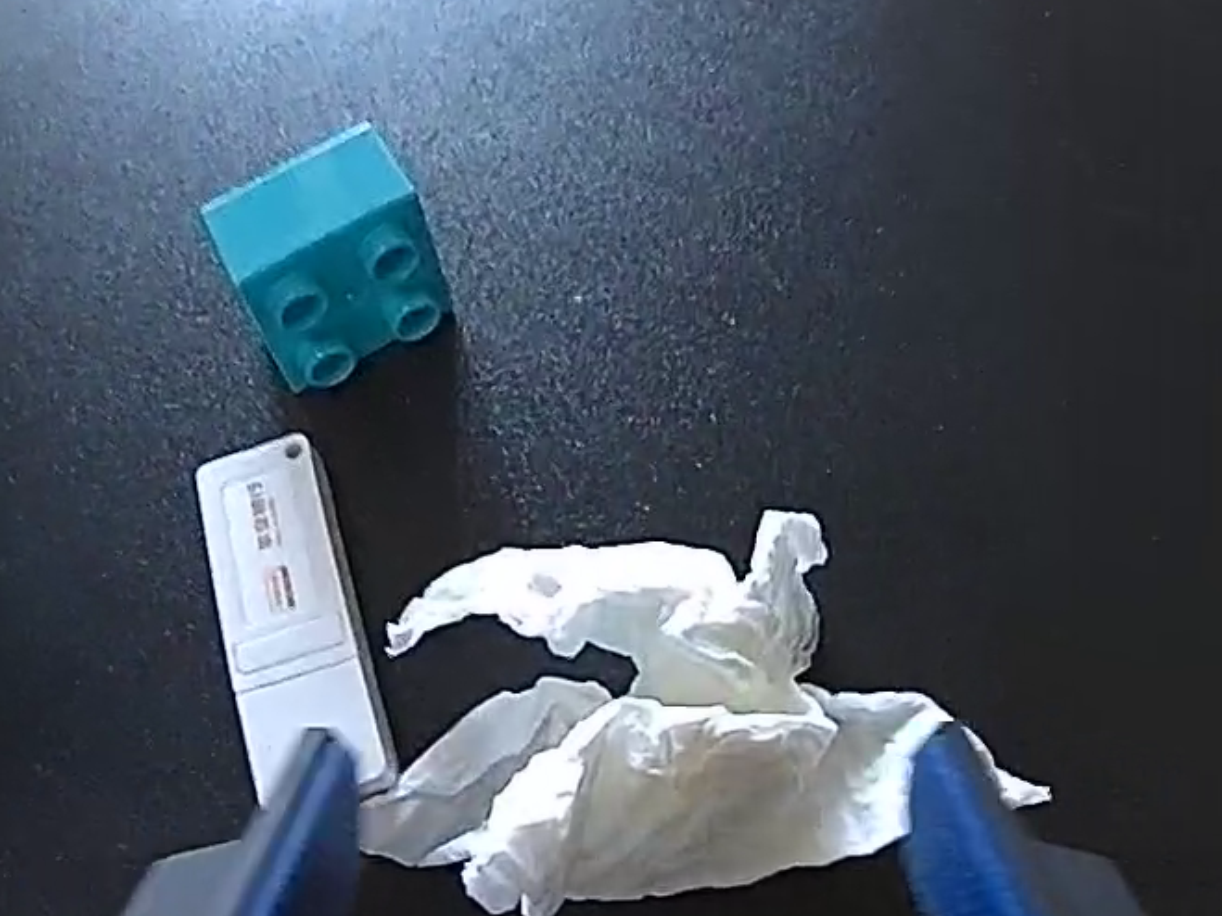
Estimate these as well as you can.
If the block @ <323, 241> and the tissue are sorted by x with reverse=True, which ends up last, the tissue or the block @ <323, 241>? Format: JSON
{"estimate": "the block"}

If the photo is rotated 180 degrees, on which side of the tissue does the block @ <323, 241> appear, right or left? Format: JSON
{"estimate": "right"}

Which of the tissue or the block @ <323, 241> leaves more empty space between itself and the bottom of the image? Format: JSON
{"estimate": "the block"}

